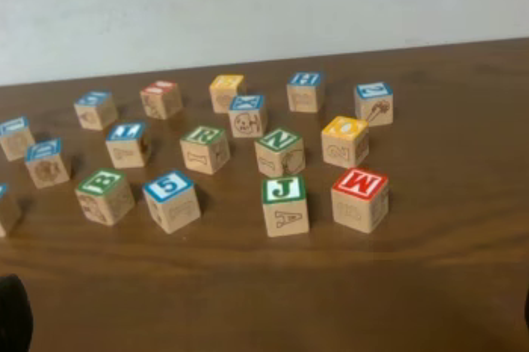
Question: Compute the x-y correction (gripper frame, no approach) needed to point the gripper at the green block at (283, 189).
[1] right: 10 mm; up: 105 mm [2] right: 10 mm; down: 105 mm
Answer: 2

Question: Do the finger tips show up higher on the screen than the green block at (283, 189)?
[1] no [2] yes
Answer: 1

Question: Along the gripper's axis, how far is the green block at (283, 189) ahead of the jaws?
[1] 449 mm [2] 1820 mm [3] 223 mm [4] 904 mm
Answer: 3

